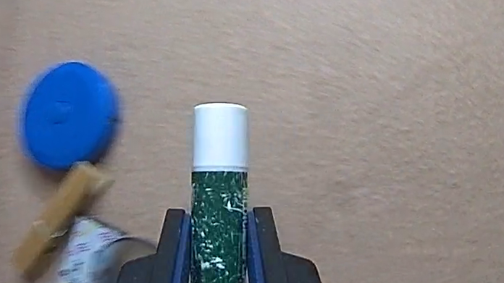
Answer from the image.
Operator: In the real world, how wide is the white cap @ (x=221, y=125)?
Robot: 1.5 cm
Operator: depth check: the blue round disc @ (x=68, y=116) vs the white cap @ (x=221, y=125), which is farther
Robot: The blue round disc
